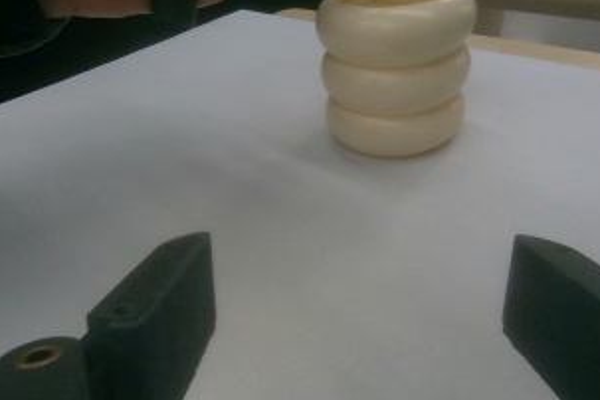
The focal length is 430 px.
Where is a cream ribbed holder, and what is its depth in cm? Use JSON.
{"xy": [395, 66], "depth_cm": 26.9}
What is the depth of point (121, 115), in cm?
40.9
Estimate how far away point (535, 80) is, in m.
0.389
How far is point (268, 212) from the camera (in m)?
0.281
